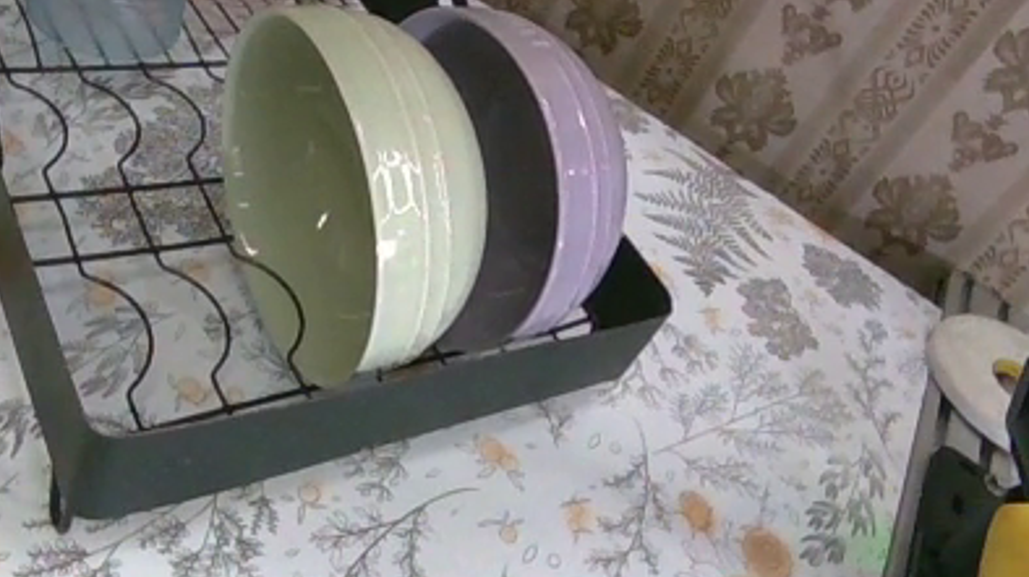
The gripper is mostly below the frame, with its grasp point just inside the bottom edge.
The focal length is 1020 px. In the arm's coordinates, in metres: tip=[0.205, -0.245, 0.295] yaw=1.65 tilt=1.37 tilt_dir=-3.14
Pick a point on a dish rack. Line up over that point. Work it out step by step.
Dish rack: pixel (382, 429)
Spot straight below the gripper: below the picture
Gap right in the picture: about 0.057 m
Gap up in the picture: about 0.211 m
Picture right, in the arm's axes = (cos(yaw), sin(yaw)) = (cos(1.65), sin(1.65)) = (-0.079, 0.997)
Picture up, in the arm's axes = (-sin(yaw), cos(yaw)) = (-0.997, -0.079)
Move = gap right * picture right + gap up * picture up = 0.057 * (-0.079, 0.997) + 0.211 * (-0.997, -0.079) = (-0.215, 0.040) m
Target = tip + move = (0.205, -0.245) + (-0.215, 0.040) = (-0.010, -0.205) m
Distance to move = sqrt((-0.215)^2 + 0.040^2) = 0.219 m
Lined up before moving (within 0.02 m)? 0.219 >= 0.02, so no
